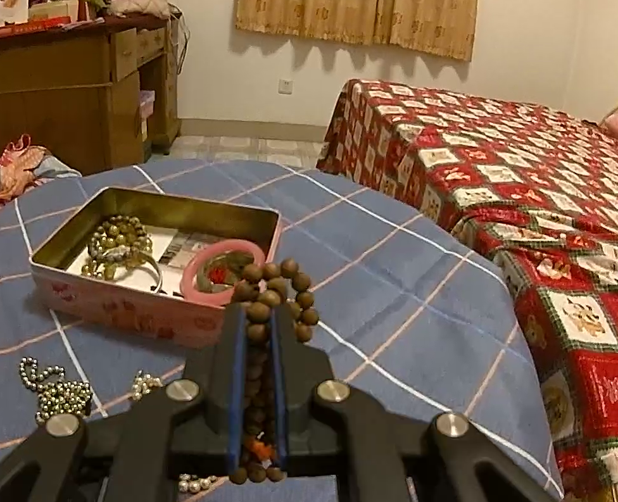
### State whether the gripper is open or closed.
Closed on brown beads

### Could you estimate how far the spot at (497, 429) is from the camera?
24.0 centimeters

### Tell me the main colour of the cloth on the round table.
The cloth on the round table is mainly blue.

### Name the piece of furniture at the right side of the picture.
A bed

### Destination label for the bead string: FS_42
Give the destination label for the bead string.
FS_42

### I'm wondering how far the pink tin box near (137, 311) is from the red patchwork cover near (581, 217).
66.0 centimeters

### If I'm looking through this camera, how far away is the red patchwork cover near (581, 217)?
54.0 centimeters

